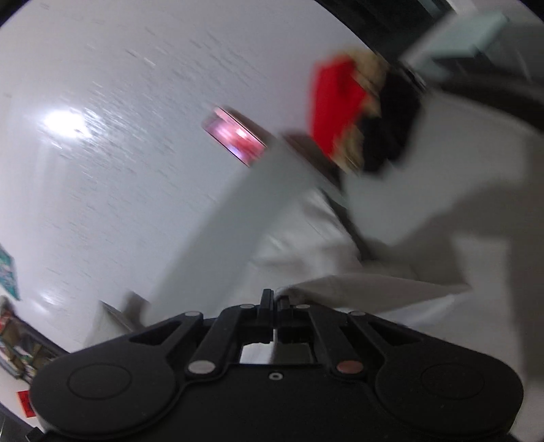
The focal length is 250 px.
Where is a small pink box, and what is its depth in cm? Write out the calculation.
Position in the image: (235, 136)
Edge pixels: (225, 147), (244, 125)
Span in pixels = sqrt((244 - 225)^2 + (147 - 125)^2) = 29 px
Physical span: about 7.6 cm
Distance from the camera = focal length * physical span / span in pixels = 250 * 7.6 / 29 = 65.5 cm
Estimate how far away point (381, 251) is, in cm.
39.8
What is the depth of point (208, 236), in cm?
67.1
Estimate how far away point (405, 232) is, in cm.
33.5
